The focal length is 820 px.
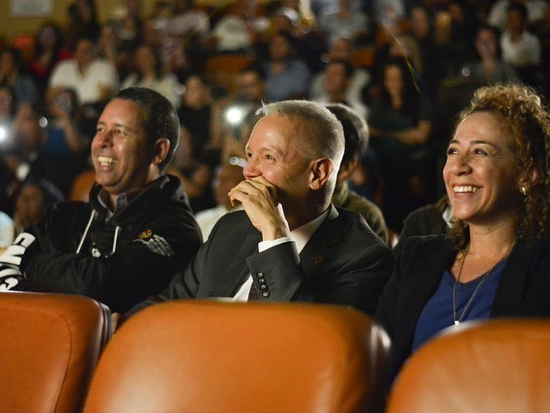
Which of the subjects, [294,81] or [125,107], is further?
[294,81]

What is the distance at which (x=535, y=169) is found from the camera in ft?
5.00

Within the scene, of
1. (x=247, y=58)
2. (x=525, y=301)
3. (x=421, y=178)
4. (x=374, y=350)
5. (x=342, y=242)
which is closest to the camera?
(x=374, y=350)

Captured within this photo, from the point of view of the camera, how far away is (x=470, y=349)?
2.69ft

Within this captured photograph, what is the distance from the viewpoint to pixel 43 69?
615 centimetres

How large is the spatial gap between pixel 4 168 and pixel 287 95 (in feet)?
5.36

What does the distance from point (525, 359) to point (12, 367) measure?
68cm

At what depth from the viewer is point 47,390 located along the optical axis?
3.52 ft

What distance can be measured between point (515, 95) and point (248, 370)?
2.93 ft

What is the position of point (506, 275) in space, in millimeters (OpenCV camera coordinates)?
(402, 119, 1418)

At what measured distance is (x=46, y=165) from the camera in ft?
13.7

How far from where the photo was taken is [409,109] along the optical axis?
3.96 m

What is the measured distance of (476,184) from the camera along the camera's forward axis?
1.52 meters

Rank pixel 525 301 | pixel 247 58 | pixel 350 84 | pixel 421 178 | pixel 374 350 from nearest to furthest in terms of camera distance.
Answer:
pixel 374 350
pixel 525 301
pixel 421 178
pixel 350 84
pixel 247 58

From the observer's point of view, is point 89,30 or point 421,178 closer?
point 421,178

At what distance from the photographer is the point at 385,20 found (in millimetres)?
5616

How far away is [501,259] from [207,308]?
0.71m

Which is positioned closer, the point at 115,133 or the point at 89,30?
the point at 115,133

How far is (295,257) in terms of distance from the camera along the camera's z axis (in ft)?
5.01

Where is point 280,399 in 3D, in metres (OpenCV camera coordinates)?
(0.01, 0.22, 0.91)

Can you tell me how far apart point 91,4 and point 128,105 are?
478 centimetres

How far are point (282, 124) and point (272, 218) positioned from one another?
24 cm

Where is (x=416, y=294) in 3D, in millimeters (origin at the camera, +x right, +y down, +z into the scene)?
(262, 163, 1515)
